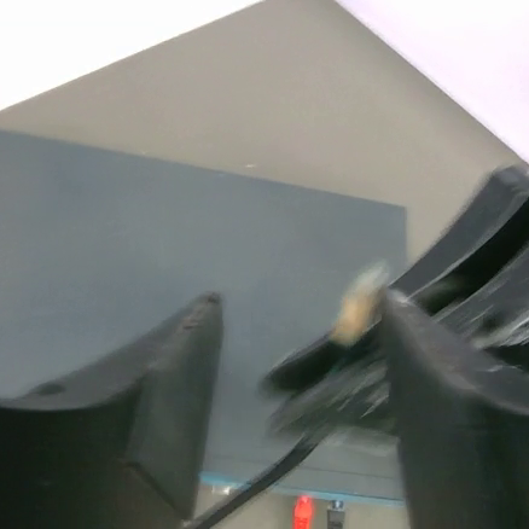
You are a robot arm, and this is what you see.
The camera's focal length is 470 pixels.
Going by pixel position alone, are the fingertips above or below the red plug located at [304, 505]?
above
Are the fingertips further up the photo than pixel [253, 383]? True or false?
true
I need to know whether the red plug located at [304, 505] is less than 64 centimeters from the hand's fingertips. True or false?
true
